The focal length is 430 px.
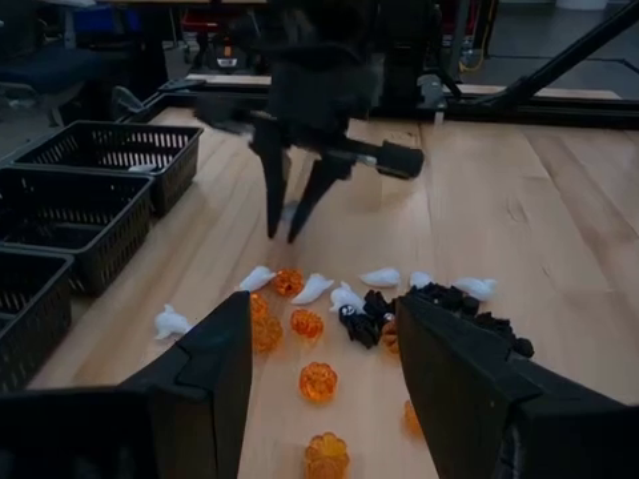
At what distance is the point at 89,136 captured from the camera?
469 millimetres

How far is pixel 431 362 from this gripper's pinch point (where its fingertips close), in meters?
0.028

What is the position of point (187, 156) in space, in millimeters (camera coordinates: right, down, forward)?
(-131, -82, 421)

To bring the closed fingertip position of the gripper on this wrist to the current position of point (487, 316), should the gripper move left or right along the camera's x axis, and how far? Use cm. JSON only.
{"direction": "right", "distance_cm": 10.4}

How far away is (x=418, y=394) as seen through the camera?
3.69 inches

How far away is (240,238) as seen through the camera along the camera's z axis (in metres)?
0.376

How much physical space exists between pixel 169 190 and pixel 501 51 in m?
3.866

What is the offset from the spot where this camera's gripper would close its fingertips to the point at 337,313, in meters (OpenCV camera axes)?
(0.006, 0.032, 0.194)

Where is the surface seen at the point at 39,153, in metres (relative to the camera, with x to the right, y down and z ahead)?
(-0.274, -0.084, 0.410)

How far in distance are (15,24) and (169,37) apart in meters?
1.296

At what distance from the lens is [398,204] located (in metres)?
0.426

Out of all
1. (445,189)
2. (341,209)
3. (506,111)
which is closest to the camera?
(341,209)

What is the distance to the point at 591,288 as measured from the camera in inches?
12.88

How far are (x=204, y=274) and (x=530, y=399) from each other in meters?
0.301

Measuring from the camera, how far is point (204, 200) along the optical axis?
43.0 cm

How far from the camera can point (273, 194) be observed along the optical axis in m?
0.344

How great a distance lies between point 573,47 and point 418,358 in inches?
23.16

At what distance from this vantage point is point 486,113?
597 millimetres

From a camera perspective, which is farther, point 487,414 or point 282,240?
point 282,240

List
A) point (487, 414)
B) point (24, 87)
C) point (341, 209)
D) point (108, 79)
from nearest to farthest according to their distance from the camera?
1. point (487, 414)
2. point (341, 209)
3. point (24, 87)
4. point (108, 79)

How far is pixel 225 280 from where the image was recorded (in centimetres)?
33.3

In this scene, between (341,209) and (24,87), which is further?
(24,87)

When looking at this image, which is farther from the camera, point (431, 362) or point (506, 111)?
point (506, 111)

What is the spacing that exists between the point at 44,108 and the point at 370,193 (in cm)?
222.7

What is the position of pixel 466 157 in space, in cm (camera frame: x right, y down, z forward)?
(17.2, -9.6, 51.1)

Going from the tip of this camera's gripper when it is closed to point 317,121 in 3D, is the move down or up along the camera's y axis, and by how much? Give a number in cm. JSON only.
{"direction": "up", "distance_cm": 10.3}

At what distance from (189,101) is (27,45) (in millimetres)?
2165
